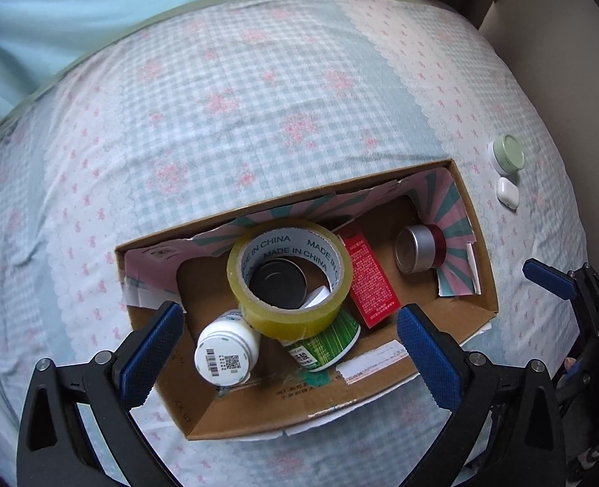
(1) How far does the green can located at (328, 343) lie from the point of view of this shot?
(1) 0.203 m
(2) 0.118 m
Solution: 1
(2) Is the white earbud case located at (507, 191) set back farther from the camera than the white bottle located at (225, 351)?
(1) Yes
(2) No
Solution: 1
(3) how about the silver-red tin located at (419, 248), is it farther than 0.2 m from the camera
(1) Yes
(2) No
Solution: 1
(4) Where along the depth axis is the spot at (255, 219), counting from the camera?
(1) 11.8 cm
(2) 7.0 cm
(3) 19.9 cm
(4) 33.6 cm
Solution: 3
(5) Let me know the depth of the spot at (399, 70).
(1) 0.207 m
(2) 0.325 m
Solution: 2
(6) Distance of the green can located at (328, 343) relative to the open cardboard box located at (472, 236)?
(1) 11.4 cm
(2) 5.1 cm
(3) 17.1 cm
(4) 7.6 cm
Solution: 3
